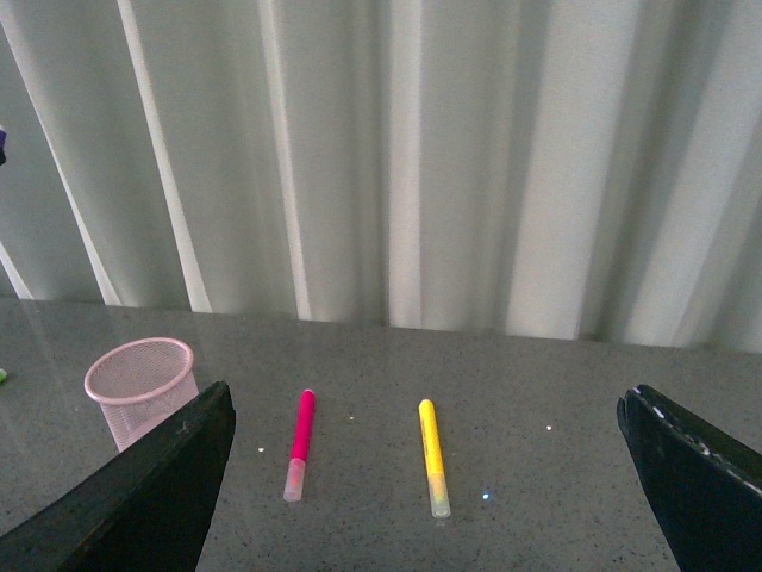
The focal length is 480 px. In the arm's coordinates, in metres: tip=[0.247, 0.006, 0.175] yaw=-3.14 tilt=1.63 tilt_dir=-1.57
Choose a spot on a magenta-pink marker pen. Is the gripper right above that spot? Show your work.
Magenta-pink marker pen: pixel (301, 458)
Where the gripper would land: below the image
Error right in the image ≈ -0.093 m
Error up in the image ≈ 0.249 m
Image right, in the arm's axes = (cos(yaw), sin(yaw)) = (cos(-3.14), sin(-3.14)) = (-1.000, -0.002)
Image up, in the arm's axes = (-sin(yaw), cos(yaw)) = (0.002, -1.000)
Move = error right · image right + error up · image up = -0.093 · (-1.000, -0.002) + 0.249 · (0.002, -1.000) = (0.093, -0.249) m
Target = tip + move = (0.247, 0.006) + (0.093, -0.249) = (0.340, -0.243) m
Distance to move = √(0.093² + (-0.249)²) = 0.266 m
Lined up (within 0.02 m)? 0.266 ≥ 0.02, so no
